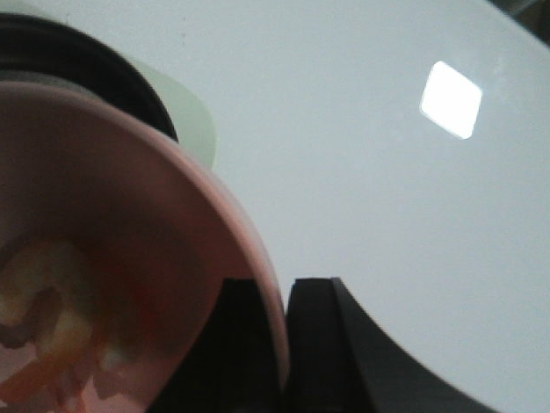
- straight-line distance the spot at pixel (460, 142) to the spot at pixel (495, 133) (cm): 5.5
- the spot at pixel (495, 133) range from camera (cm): 48.0
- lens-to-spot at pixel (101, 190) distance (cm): 14.0
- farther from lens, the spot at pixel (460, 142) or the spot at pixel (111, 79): spot at pixel (460, 142)
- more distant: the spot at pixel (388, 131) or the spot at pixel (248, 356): spot at pixel (388, 131)
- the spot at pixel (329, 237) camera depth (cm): 37.1
